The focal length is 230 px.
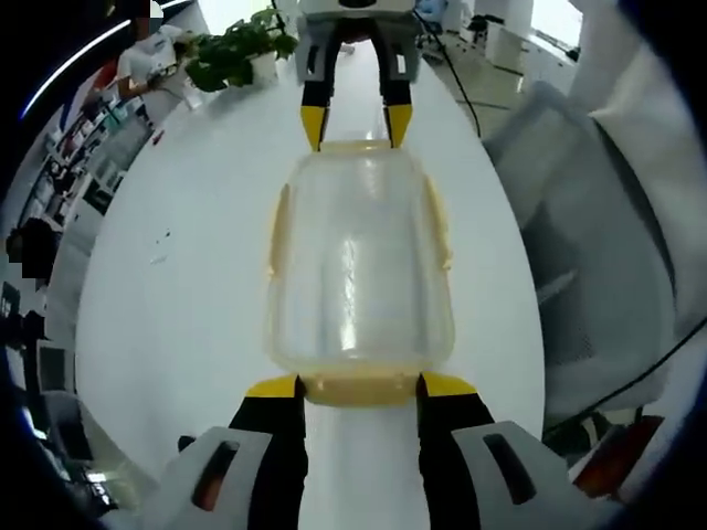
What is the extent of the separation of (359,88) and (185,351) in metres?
0.63

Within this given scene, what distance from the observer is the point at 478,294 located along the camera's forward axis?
0.796 ft

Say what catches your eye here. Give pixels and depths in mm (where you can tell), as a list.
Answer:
- clear container (358, 265)
- white bench (187, 243): 319 mm
- potted plant (234, 51)

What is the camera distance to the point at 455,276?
25.4 centimetres

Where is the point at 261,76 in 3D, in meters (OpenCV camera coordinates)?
(-0.293, -0.565, 0.482)

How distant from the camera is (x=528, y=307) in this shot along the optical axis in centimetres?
22.7

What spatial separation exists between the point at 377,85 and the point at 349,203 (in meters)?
0.46

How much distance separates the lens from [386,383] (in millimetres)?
110

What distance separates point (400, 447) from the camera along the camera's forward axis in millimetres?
189

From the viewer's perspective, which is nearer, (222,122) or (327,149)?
(327,149)

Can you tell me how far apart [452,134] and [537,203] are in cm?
19.0

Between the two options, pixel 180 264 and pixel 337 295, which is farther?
pixel 180 264

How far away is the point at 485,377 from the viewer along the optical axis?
0.679ft

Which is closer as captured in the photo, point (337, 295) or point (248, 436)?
point (248, 436)

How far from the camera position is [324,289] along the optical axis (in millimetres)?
191

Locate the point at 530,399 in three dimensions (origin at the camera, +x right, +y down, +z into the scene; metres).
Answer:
(0.201, 0.156, 0.185)

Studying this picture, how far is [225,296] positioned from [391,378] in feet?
0.84

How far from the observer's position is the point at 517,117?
0.27m
